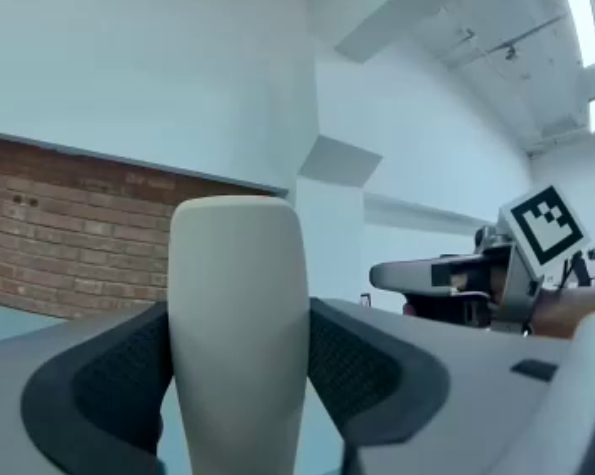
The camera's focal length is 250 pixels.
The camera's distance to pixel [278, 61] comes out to 1118 millimetres.
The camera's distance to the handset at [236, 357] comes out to 105 millimetres.
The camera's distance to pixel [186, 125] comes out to 867 millimetres.
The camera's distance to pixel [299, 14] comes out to 1215 millimetres.
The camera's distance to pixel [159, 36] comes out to 762 millimetres.
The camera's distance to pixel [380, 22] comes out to 918 millimetres.
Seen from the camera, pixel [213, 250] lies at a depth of 100 millimetres.
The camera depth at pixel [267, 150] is 1084 millimetres.
